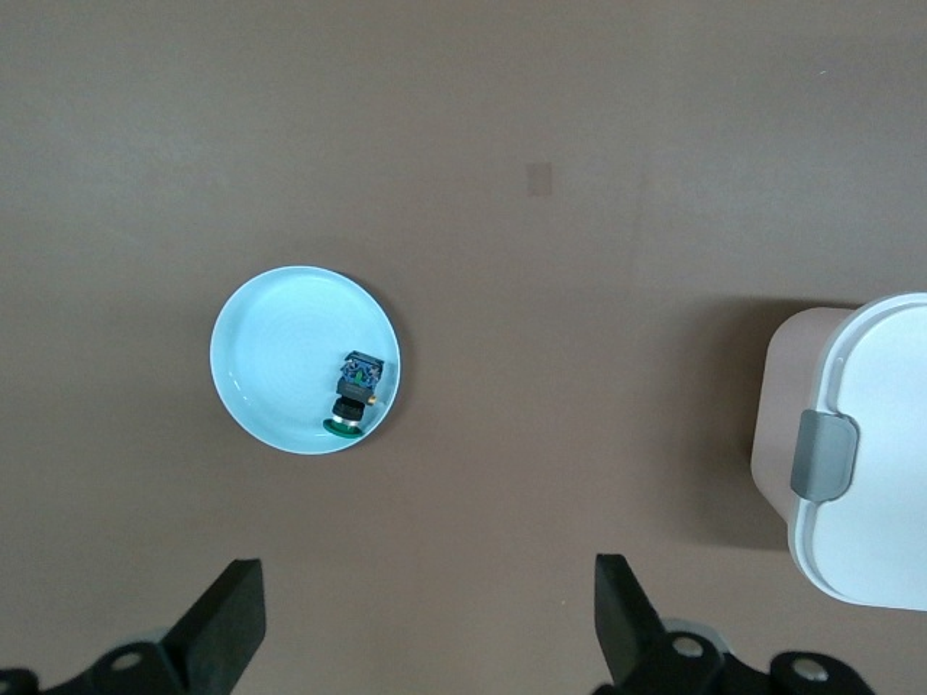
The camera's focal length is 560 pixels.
Work out how far left or right the box at (871, 449) is from the claw.
(A) 0.295 m left
(B) 0.295 m right
B

Give the distance from the end effector fingertips to the switch at (355, 387).
(A) 0.632 m
(B) 0.374 m
(C) 0.221 m
B

How far ahead of your fingertips is the box at (871, 449), counting only the way the gripper faces?
(A) 0.229 m
(B) 0.111 m
(C) 0.969 m
(D) 0.471 m
A

